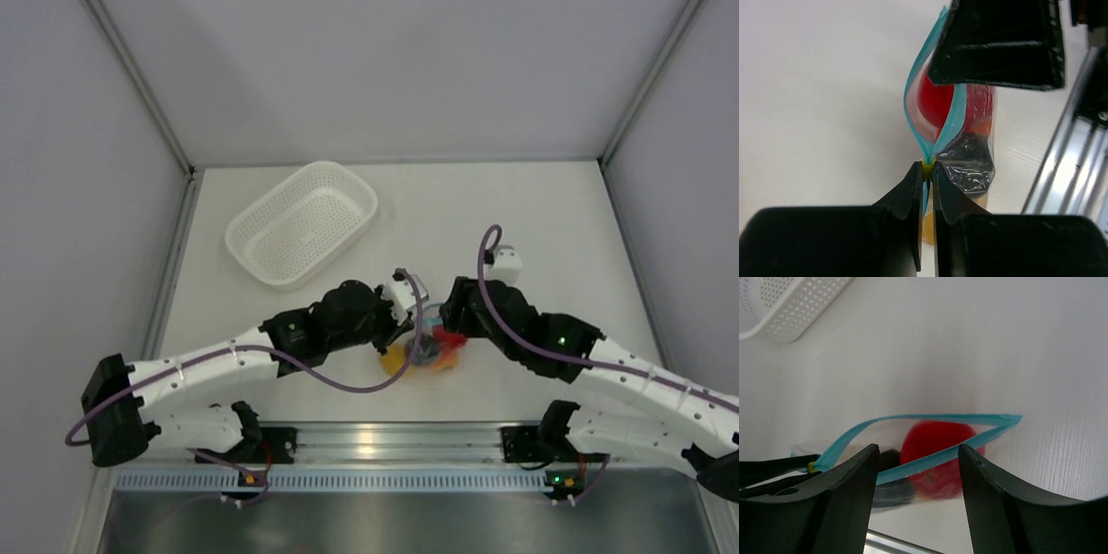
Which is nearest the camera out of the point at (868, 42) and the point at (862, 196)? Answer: The point at (862, 196) is in front.
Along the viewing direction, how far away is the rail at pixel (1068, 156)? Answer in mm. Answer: About 319 millimetres from the camera.
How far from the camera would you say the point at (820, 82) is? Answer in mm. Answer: The point at (820, 82) sits about 351 millimetres away.
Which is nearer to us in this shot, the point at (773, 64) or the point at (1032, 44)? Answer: The nearer one is the point at (1032, 44).
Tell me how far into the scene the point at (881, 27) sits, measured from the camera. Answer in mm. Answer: Approximately 369 millimetres.
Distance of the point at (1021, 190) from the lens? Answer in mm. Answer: About 311 millimetres from the camera.
